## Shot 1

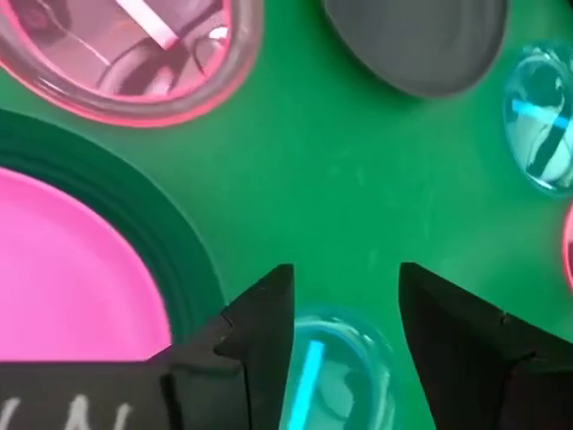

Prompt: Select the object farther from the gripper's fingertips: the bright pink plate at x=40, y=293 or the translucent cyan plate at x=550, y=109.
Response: translucent cyan plate

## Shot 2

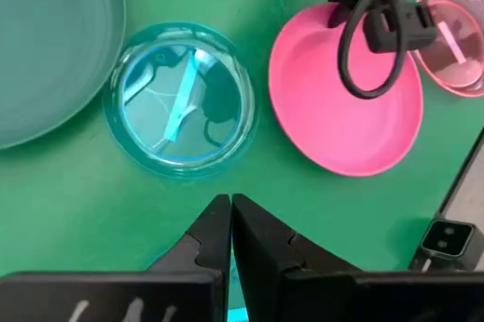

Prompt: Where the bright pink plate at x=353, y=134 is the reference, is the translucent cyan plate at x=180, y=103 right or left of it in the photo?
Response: left

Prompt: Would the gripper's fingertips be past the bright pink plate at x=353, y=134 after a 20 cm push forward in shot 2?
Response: No

